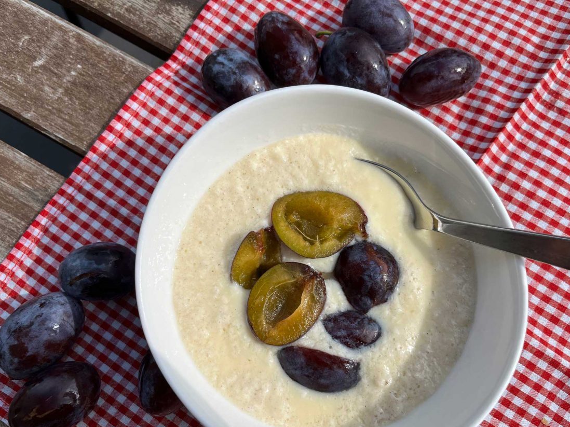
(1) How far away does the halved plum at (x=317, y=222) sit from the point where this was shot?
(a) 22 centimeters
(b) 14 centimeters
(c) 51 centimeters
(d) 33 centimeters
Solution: d
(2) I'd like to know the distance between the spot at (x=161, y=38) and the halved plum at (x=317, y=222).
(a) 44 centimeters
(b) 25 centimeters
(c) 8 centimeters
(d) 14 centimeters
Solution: d
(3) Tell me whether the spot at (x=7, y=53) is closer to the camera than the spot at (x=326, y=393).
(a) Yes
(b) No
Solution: b
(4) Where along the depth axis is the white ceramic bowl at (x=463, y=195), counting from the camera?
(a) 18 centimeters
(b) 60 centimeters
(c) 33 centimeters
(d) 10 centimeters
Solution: c
